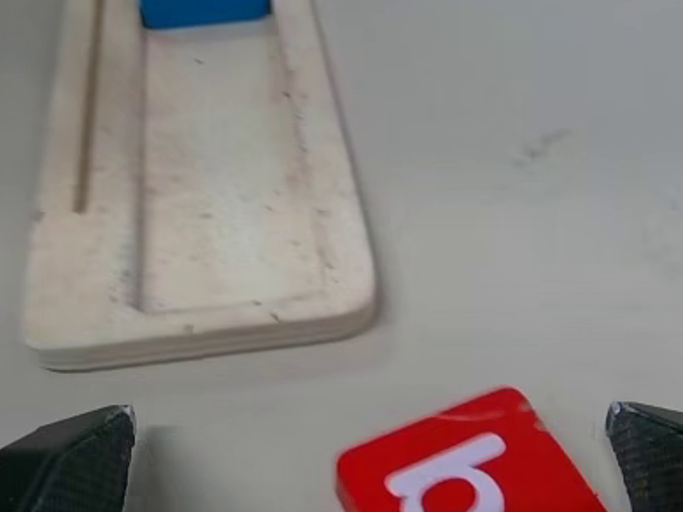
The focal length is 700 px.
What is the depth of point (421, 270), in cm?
12.8
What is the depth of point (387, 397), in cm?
11.4
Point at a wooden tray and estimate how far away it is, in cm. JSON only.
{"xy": [263, 235], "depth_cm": 13.1}
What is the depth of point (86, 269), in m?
0.12
